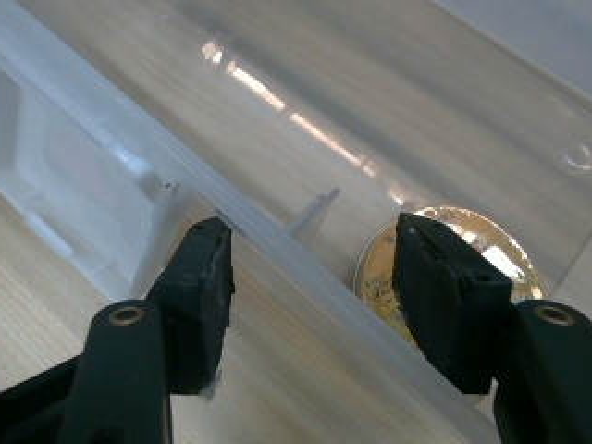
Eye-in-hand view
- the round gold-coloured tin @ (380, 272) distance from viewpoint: 15.0 centimetres
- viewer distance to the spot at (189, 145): 18.9 centimetres
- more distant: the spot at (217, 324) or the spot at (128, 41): The spot at (128, 41)
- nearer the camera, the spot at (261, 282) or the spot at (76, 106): The spot at (76, 106)
